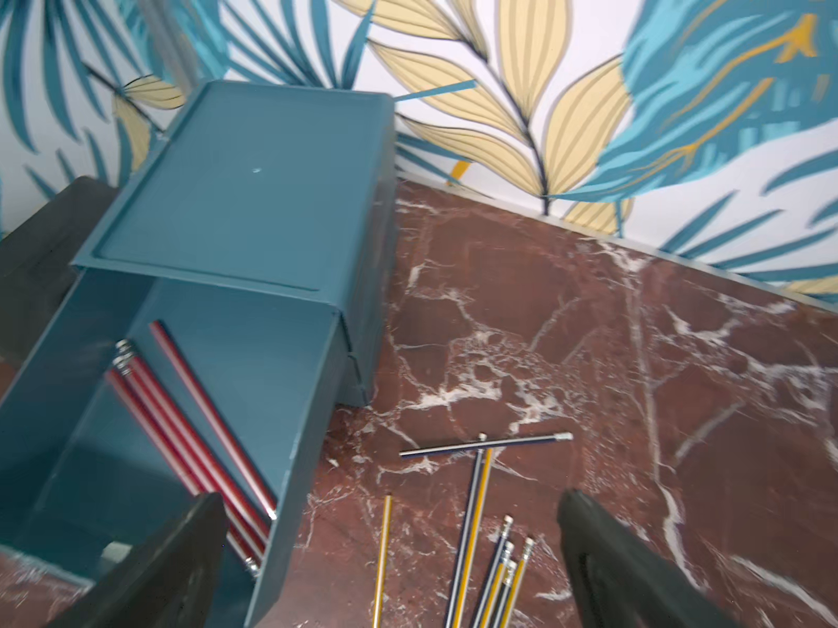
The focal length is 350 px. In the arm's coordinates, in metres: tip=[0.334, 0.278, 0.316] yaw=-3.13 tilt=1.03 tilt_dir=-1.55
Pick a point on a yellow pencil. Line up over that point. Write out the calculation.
Yellow pencil: at (382, 557)
Spot straight below the gripper: (395, 539)
Offset right in the image ≈ -0.012 m
Offset up in the image ≈ -0.014 m
Image right, in the arm's axes = (cos(yaw), sin(yaw)) = (cos(-3.13), sin(-3.13)) = (-1.000, -0.012)
Image up, in the arm's axes = (-sin(yaw), cos(yaw)) = (0.012, -1.000)
Move = offset right × image right + offset up × image up = -0.012 × (-1.000, -0.012) + (-0.014) × (0.012, -1.000) = (0.012, 0.014) m
Goal = tip + move = (0.334, 0.278) + (0.012, 0.014) = (0.346, 0.292) m
Length of the move = √(0.012² + 0.014²) = 0.018 m
Already lined up (within 0.02 m)? 0.018 < 0.02, so yes
